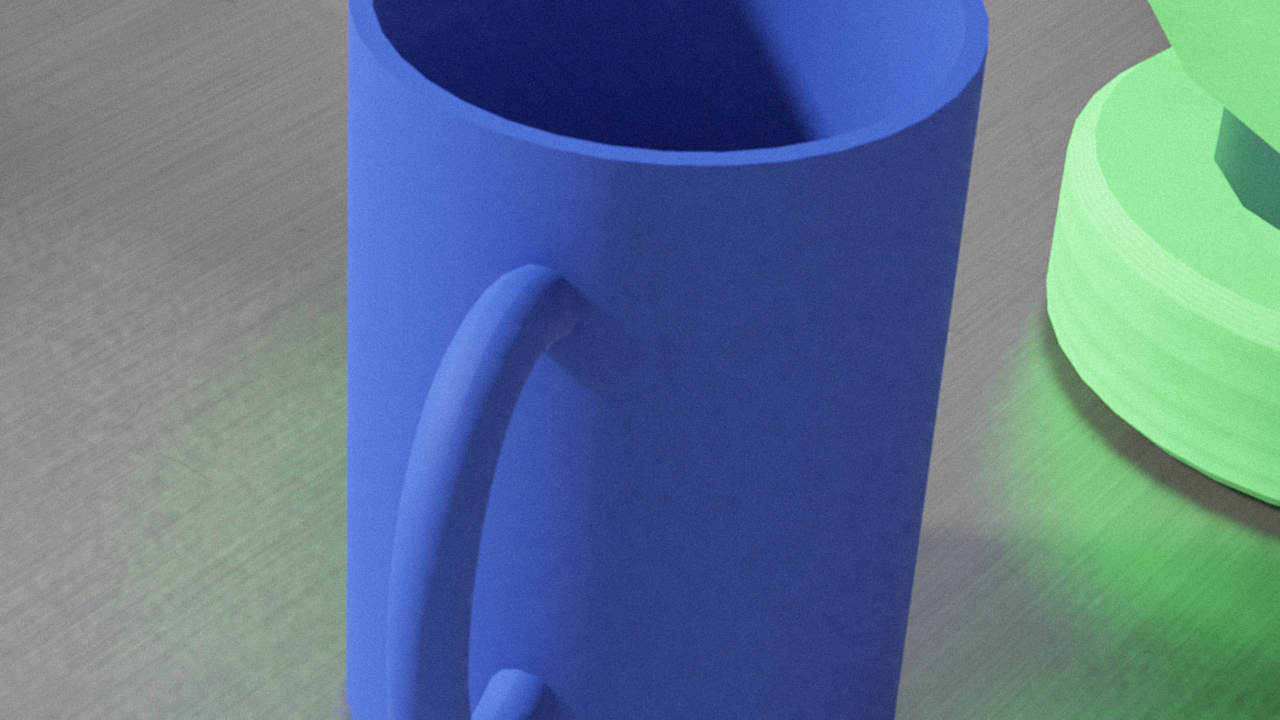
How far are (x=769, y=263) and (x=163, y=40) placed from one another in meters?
0.265

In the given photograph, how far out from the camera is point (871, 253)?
36.7cm

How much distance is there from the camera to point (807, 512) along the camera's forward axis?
0.386m

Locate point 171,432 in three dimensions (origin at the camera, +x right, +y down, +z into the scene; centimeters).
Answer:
(-7.6, 1.2, 49.0)

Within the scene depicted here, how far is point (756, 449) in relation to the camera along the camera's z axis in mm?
375

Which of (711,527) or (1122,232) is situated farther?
(1122,232)

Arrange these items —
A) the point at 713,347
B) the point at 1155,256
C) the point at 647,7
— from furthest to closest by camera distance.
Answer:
the point at 1155,256 > the point at 647,7 > the point at 713,347

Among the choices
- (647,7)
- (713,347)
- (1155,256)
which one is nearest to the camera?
(713,347)

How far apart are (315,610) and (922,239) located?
0.418ft

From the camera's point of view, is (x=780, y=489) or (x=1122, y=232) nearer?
(x=780, y=489)

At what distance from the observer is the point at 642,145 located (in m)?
0.438

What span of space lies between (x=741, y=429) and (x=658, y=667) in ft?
0.126

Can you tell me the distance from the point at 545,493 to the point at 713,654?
0.033 meters

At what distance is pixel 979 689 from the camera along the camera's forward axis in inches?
17.68

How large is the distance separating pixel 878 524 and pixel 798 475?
0.022 meters

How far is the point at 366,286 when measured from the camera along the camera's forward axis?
38.8 cm

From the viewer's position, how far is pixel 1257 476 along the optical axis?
1.593 ft

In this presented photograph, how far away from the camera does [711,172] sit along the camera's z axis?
0.351 metres

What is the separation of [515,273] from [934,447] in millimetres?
157

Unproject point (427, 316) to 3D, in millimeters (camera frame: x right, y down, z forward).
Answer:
(-26, -5, 376)

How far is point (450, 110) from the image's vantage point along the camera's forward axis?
35.7 cm

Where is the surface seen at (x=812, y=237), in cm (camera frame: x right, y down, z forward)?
(2.1, -1.5, 36.0)
